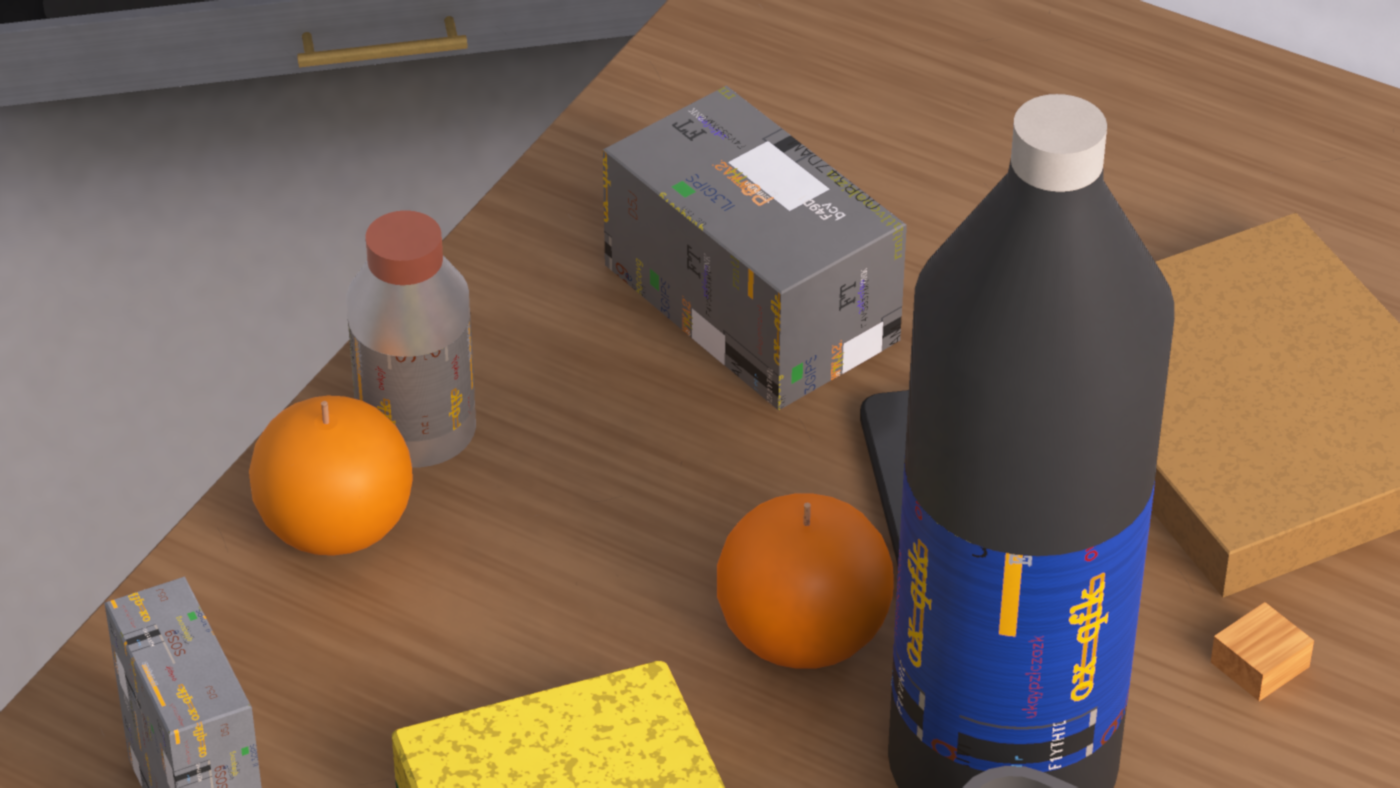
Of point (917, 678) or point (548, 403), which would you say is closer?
point (917, 678)

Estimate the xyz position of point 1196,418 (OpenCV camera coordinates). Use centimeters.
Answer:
(20.1, 1.0, 152.1)

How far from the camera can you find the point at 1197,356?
154.8 centimetres

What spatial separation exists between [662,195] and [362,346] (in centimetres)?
14.7

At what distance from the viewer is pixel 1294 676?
1.455 metres

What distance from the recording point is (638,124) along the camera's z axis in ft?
5.559

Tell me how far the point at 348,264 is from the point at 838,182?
1.474m

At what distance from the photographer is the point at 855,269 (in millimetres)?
1539

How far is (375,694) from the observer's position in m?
1.447

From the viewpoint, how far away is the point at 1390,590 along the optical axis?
148.8 centimetres

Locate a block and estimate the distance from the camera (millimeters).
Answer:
[1262, 651], 1444 millimeters

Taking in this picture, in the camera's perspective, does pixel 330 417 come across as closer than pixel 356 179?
Yes

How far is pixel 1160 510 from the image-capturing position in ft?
4.957

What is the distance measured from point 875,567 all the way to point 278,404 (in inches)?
59.36

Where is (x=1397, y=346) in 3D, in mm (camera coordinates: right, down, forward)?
(289, -20, 1552)

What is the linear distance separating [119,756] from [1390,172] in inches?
24.77

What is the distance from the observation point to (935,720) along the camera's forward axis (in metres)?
1.364

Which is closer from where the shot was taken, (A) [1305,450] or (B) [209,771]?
(B) [209,771]
